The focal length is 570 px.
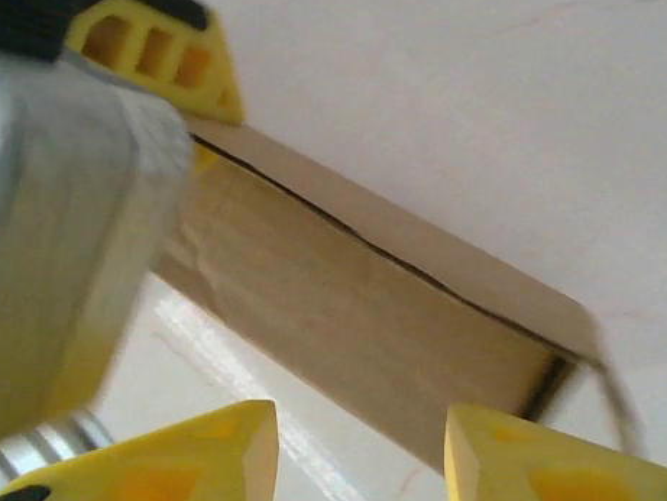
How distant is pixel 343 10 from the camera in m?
0.337

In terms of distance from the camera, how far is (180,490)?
0.074 m

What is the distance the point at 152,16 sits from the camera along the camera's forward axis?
121 millimetres

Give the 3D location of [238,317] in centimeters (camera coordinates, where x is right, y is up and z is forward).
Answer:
(-2.7, -1.9, 16.4)

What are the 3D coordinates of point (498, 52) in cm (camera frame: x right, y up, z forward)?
(9.2, 11.0, 30.7)

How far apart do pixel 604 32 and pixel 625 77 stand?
0.028m

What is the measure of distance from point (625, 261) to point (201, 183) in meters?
0.216

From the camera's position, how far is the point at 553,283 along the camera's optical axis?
0.287 m

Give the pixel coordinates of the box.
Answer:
[358,297]

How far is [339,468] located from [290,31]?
25.7 centimetres

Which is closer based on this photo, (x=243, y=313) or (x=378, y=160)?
(x=243, y=313)

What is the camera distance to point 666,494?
0.063 m

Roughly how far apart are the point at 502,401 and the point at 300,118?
239mm

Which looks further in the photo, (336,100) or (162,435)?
(336,100)

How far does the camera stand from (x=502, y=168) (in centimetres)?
30.0

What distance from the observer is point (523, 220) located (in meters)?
0.295

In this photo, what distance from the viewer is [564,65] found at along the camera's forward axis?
0.968ft

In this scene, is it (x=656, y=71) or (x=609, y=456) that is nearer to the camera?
(x=609, y=456)
